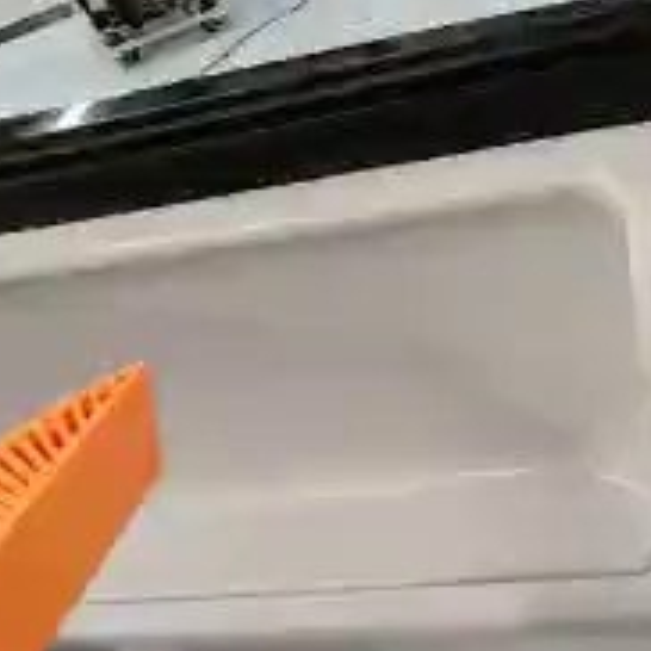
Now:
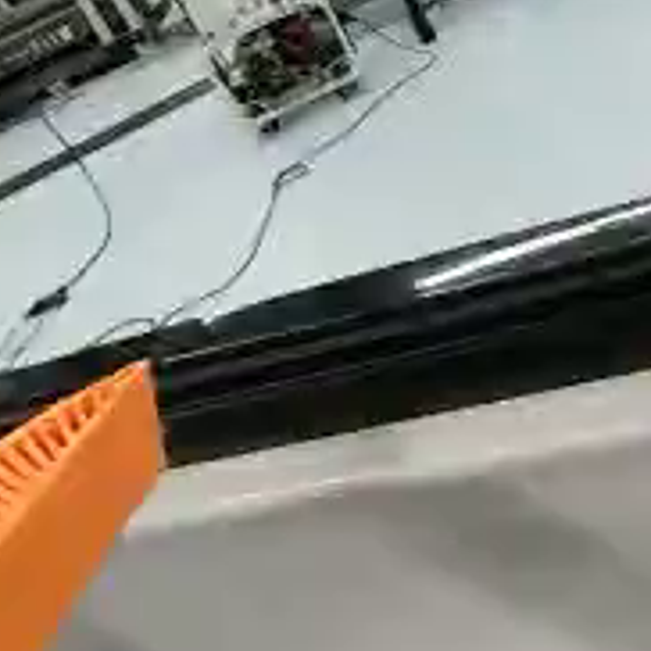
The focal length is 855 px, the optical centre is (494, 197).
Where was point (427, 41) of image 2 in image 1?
out of view
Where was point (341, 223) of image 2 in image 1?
hidden
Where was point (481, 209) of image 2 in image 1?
hidden
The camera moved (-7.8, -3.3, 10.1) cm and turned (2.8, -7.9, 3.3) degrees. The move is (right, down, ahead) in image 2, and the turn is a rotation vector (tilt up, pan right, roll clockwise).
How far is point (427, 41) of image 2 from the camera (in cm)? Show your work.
Same point in image 1: out of view, so can't triangulate
Depth ≈ 355.8 cm
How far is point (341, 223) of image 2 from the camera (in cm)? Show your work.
Same point in image 1: hidden, so can't triangulate
Depth ≈ 232.1 cm
